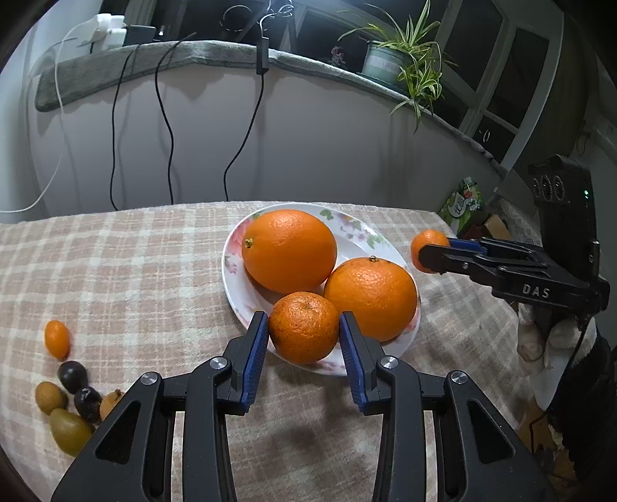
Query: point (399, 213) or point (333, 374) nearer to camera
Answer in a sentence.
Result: Between point (399, 213) and point (333, 374), the one more in the foreground is point (333, 374).
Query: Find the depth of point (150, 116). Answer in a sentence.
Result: Point (150, 116) has a depth from the camera of 11.0 inches.
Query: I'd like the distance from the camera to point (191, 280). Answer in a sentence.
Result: In camera coordinates, point (191, 280) has a depth of 7.3 inches.
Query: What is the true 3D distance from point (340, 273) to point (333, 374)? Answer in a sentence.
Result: The real-world distance between point (340, 273) and point (333, 374) is approximately 2.8 inches.
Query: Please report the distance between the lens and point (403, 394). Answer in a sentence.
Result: The distance between the lens and point (403, 394) is 2.4 inches.
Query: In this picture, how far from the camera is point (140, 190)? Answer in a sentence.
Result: Point (140, 190) lies at roughly 14.5 inches from the camera.
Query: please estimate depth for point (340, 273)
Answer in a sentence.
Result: Looking through the camera, point (340, 273) is about 6.7 inches away.
